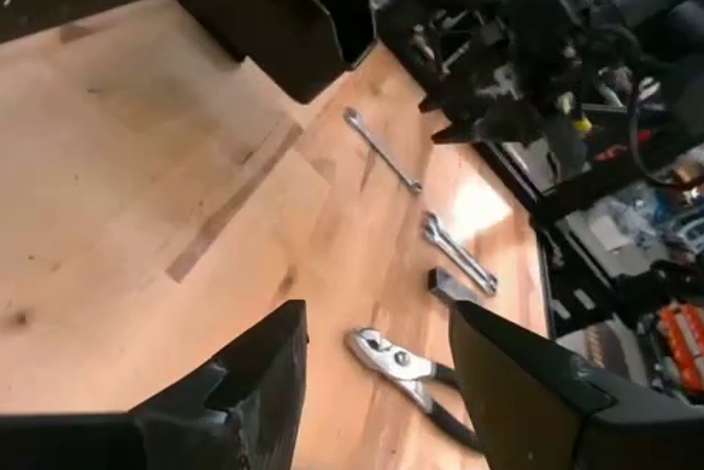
I'd like the distance from the camera to the silver wrench @ [432, 232]. Tell me briefly.
I'd estimate 427 mm.
I'd like the distance from the camera to the dark-handled pliers. Tell me briefly.
I'd estimate 304 mm.
If the end effector should aim straight at the dark-handled pliers, what in-plane move is needed? Reply in plain English.
36 mm right and 126 mm down in the end effector's frame.
